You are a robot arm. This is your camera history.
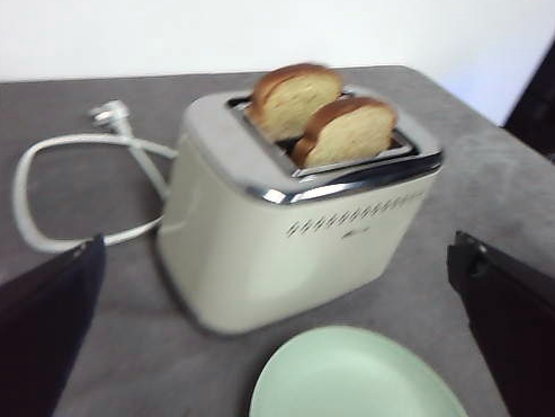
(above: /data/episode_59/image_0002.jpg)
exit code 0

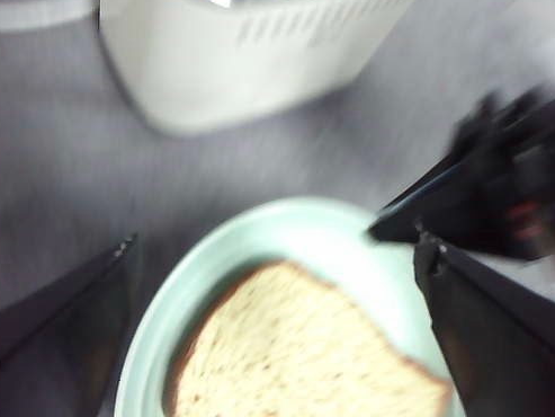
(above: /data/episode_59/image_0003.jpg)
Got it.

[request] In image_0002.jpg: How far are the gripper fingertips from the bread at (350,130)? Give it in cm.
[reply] 31.4 centimetres
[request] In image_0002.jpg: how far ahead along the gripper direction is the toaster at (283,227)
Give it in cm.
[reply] 23.8 centimetres
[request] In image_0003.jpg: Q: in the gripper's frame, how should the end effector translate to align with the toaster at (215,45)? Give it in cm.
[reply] Left 4.3 centimetres; up 1.6 centimetres
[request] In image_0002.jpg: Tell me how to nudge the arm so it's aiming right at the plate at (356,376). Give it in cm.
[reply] Right 7.0 centimetres; down 29.0 centimetres
